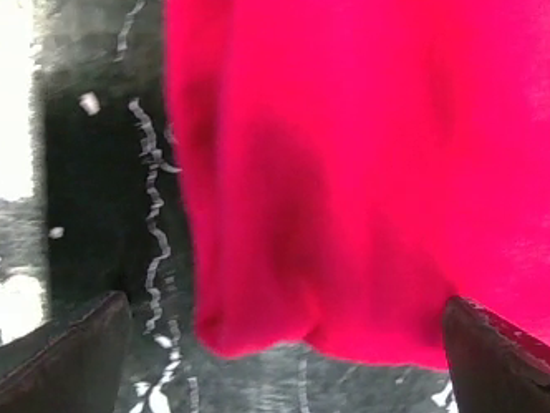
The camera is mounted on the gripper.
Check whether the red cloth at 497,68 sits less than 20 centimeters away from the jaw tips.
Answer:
yes
